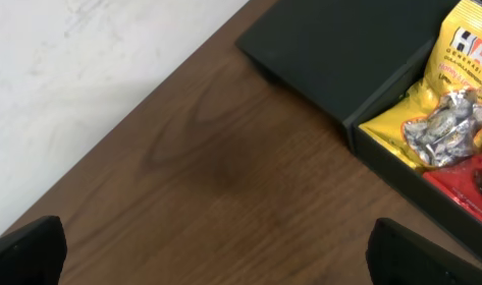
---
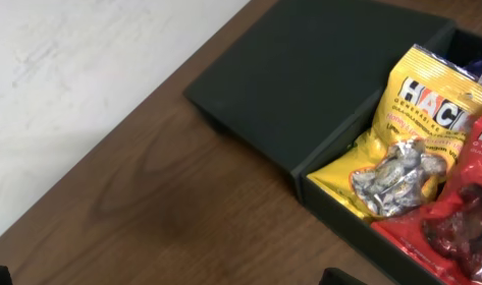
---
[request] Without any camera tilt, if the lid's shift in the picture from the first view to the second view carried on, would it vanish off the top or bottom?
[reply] Bottom.
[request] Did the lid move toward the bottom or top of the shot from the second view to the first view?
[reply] Top.
